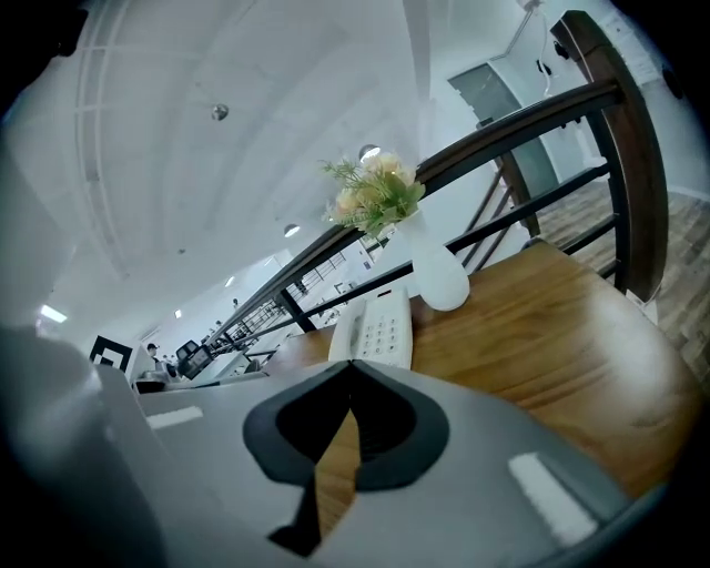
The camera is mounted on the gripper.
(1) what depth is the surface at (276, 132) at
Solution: 2609 mm
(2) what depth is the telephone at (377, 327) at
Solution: 335 mm
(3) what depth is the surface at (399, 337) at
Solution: 280 mm
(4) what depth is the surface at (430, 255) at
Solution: 302 mm
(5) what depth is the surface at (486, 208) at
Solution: 1464 mm
